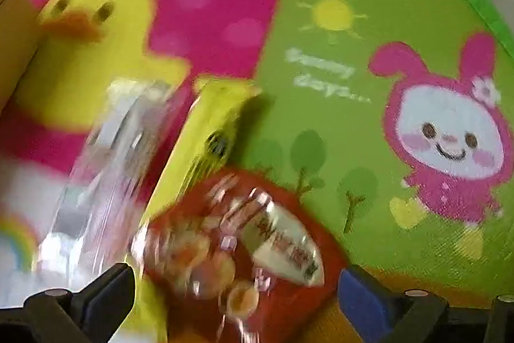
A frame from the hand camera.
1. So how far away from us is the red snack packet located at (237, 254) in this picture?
~16.2 centimetres.
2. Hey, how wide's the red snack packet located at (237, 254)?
~7.0 centimetres.
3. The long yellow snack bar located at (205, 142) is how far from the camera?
~18.5 centimetres.
